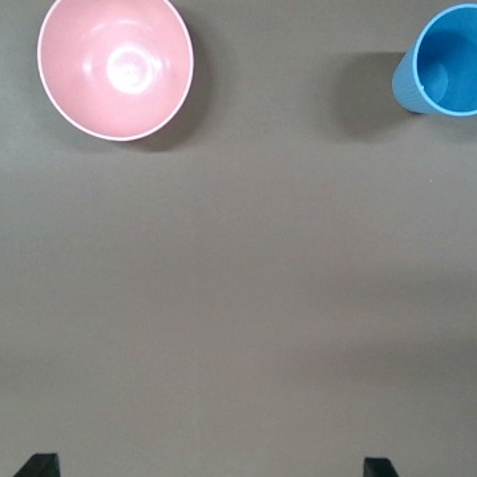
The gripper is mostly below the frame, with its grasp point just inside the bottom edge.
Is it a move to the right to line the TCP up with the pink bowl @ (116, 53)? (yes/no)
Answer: No
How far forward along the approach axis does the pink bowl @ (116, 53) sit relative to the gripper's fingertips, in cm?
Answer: Approximately 35.0 centimeters
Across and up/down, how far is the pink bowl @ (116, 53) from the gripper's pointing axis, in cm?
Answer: 11.3 centimeters to the left and 23.6 centimeters up
